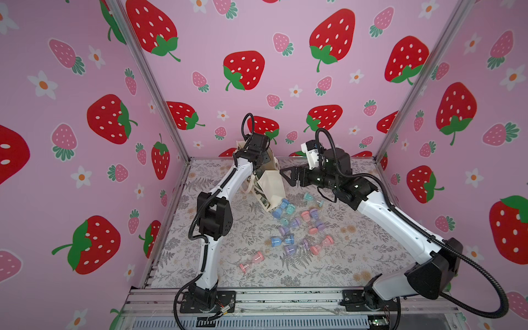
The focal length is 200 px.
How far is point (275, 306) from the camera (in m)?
0.749
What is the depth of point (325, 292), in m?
0.787
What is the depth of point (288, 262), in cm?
85.0
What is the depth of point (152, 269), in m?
0.855
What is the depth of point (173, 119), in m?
1.052
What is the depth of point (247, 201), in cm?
104.1
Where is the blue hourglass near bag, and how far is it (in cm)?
(284, 203), 101.0 cm
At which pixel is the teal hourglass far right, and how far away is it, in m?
(320, 204), 0.996 m
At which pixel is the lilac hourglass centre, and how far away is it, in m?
(289, 249), 0.847 m
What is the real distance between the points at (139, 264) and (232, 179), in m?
0.569
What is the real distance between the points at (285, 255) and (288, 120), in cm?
67.9
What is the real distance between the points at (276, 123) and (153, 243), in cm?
85.1
